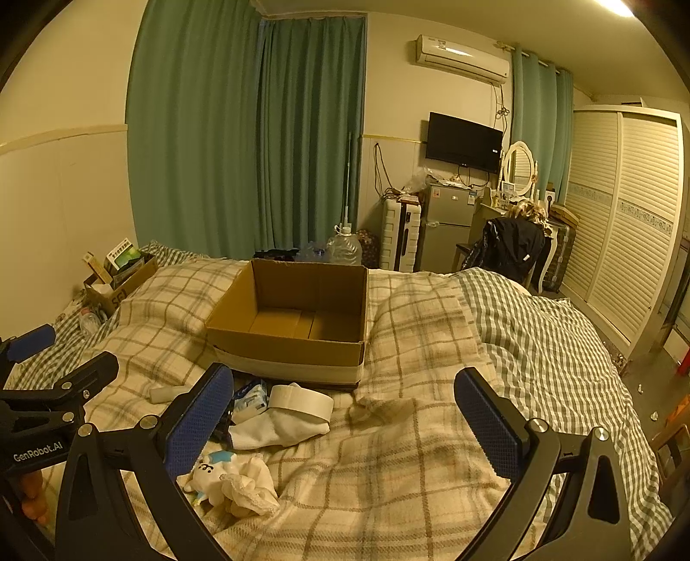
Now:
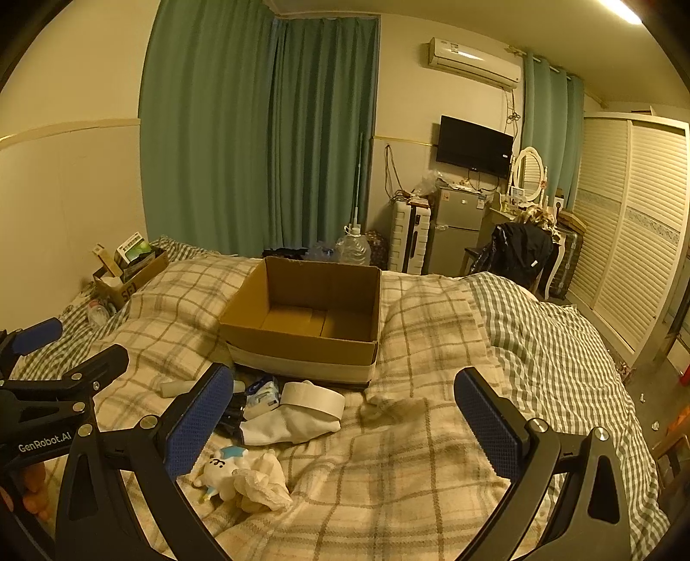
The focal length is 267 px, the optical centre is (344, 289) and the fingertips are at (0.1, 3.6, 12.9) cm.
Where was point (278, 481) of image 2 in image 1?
[265, 485]
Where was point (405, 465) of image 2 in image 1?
[394, 467]
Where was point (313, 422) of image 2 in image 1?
[301, 425]
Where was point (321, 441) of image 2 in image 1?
[311, 443]
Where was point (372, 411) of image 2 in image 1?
[361, 412]
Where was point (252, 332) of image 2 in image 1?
[239, 336]
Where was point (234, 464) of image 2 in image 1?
[222, 469]
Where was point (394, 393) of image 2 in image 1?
[384, 393]
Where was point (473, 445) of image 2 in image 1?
[463, 446]
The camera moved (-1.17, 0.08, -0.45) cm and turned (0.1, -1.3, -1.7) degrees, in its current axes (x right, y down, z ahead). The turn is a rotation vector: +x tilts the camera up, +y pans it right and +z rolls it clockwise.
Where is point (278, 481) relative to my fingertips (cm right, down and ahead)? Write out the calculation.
In image 1: (265, 485)
Lens distortion: too large to triangulate
Depth by eye ≈ 20.0 cm
Right of the camera ≈ -6.4 cm
Down from the camera ≈ 18.2 cm
From the fingertips = (right, down, depth) - fingertips = (-6.4, 18.2, 20.0) - (0.1, 3.6, 12.9) = (-6.5, 14.6, 7.1) cm
If I closed now, would that point be between the fingertips? no
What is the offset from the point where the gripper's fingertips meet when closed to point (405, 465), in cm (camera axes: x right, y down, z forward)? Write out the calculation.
In image 1: (394, 467)
Lens distortion: too large to triangulate
Depth by eye ≈ 20.4 cm
Right of the camera ≈ 5.6 cm
Down from the camera ≈ 16.3 cm
From the fingertips = (right, down, depth) - fingertips = (5.6, 16.3, 20.4) - (0.1, 3.6, 12.9) = (5.5, 12.7, 7.5) cm
If I closed now, would that point be between the fingertips? no
